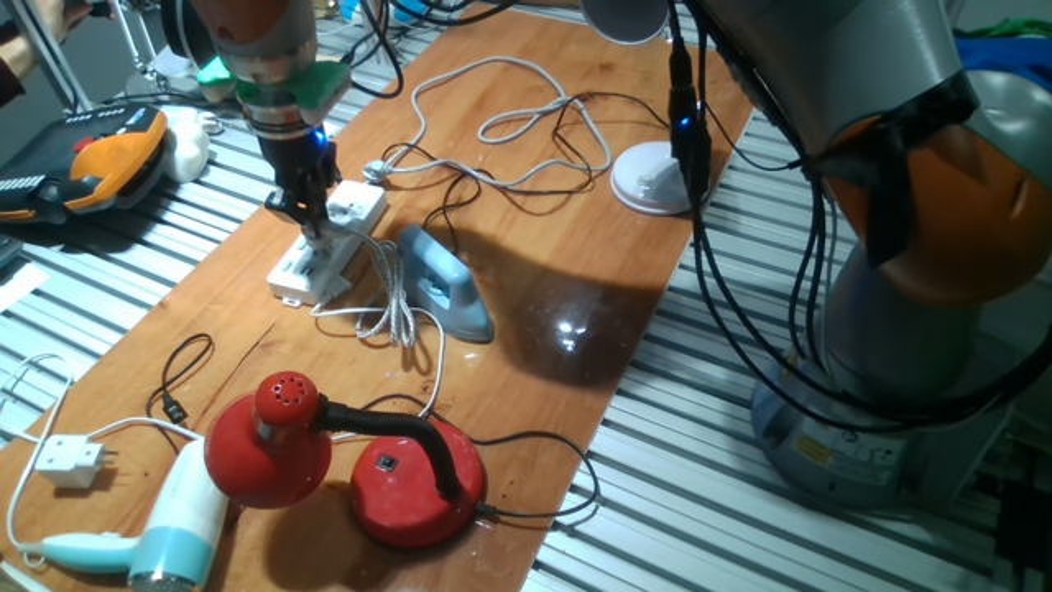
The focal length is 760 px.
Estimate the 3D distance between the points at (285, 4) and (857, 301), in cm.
58.9
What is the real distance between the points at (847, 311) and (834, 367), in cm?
5.2
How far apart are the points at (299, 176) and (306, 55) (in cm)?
16.7
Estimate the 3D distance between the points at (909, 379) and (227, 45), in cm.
69.7
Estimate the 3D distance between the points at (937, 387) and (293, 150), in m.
0.69
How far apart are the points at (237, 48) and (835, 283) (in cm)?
60.8
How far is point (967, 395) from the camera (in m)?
0.67
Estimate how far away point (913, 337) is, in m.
0.65
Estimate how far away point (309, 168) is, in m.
0.91
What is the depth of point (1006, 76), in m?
0.55
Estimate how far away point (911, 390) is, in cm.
65.4
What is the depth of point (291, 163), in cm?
85.6
